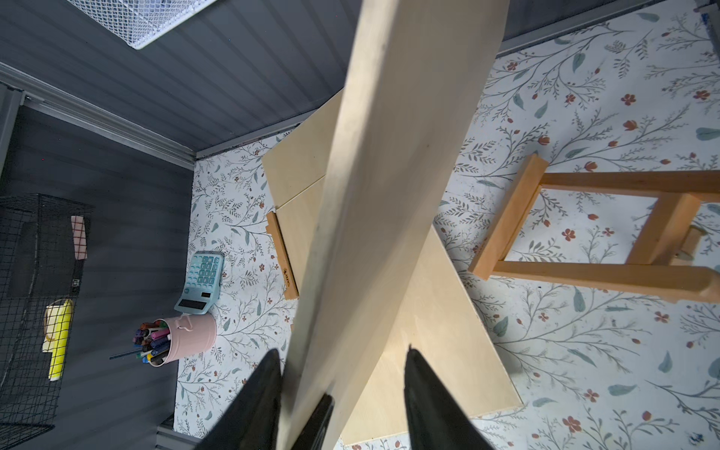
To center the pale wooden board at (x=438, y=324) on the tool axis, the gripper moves 138 mm to the right and 222 mm down.
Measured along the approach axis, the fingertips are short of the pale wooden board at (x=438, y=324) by 224 mm.
